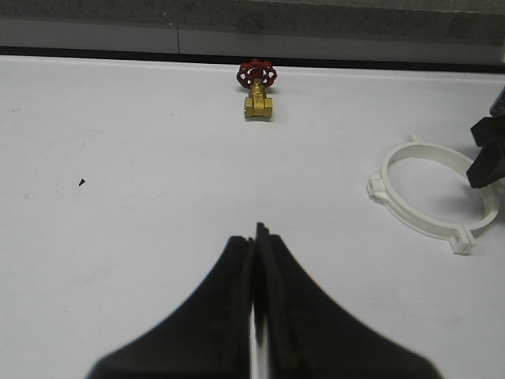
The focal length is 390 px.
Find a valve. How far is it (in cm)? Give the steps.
Pixel: (256, 75)
Opposite edges: (256, 59), (256, 115)
Span in pixels = 115 - 59 = 56 px
Physical span ~ 7.3 cm
Depth = focal length * physical span / span in pixels = 390 * 7.3 / 56 = 50.8 cm
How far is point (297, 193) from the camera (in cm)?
41.2
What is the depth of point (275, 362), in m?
0.068
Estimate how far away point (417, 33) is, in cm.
54.4
